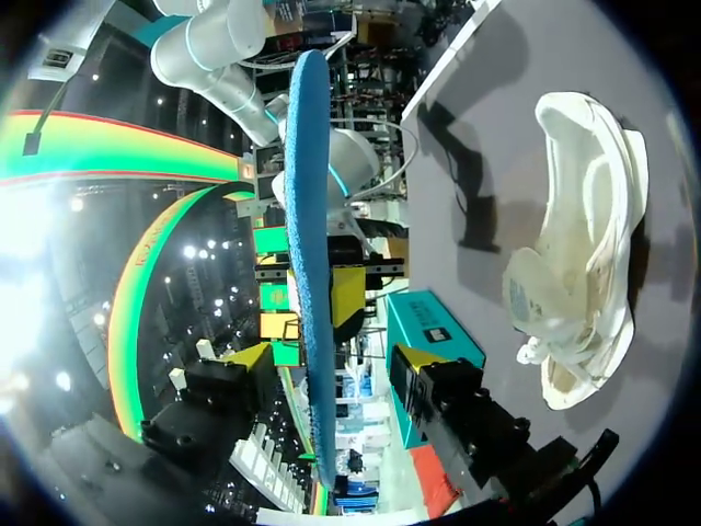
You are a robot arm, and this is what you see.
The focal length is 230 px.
- Depth difference? point column 495, row 202 vs. point column 506, row 113. Answer in m. Round it. Answer in JSON.
- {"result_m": 0.1}
- distance from camera to point column 196, row 208? Answer in m. Round it. Answer in JSON.
- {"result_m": 4.7}
- Pick the nearer of point column 501, row 301 and point column 372, row 457. Answer in JSON.
- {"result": "point column 501, row 301"}
